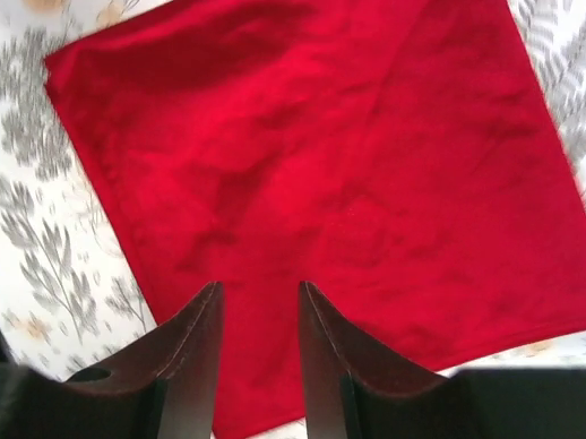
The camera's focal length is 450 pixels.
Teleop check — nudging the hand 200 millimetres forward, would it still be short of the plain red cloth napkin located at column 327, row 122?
No
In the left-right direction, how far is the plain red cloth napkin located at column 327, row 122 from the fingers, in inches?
1.4 inches right
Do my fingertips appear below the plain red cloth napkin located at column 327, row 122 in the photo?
Yes
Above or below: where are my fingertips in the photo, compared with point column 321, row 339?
Above
